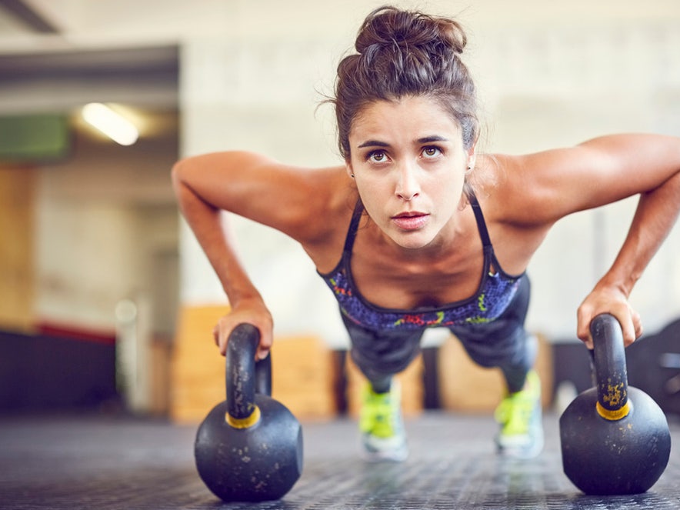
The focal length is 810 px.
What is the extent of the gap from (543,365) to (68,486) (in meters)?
4.93

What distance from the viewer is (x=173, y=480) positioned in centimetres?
214

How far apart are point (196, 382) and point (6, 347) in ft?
18.4

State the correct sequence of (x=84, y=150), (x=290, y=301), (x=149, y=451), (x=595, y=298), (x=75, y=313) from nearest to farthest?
(x=595, y=298)
(x=149, y=451)
(x=290, y=301)
(x=84, y=150)
(x=75, y=313)

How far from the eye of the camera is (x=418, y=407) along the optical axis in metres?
6.47

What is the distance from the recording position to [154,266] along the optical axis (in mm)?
14621

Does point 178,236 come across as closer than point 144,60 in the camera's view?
No

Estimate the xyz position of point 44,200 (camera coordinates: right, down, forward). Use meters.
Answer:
(-4.29, -0.79, 11.94)

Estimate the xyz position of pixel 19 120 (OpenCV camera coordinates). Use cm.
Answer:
(-309, -130, 794)

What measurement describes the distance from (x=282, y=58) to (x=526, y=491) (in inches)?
223

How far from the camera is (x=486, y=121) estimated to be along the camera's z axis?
1.64 m

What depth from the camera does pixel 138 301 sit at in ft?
43.8

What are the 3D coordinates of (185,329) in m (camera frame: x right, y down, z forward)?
(-1.25, 0.60, 6.57)

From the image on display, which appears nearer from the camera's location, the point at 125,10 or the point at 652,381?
the point at 652,381

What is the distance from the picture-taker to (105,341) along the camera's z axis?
46.3 ft

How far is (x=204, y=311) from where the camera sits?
259 inches

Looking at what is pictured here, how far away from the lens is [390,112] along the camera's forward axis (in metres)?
1.42

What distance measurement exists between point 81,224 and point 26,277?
186 centimetres

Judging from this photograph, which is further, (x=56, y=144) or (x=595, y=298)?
(x=56, y=144)

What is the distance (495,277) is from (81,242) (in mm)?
12051

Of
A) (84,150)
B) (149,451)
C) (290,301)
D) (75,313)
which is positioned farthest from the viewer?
(75,313)

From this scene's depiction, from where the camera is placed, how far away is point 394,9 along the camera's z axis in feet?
5.14

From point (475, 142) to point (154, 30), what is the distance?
6006 millimetres
